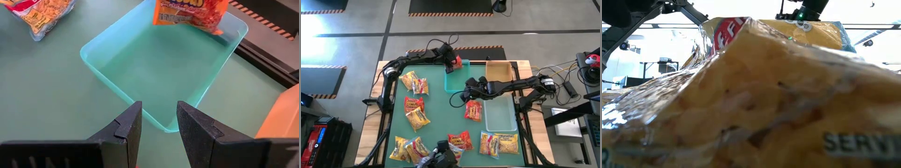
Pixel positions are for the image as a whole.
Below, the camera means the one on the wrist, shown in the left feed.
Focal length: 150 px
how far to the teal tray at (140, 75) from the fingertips approx. 19 centimetres
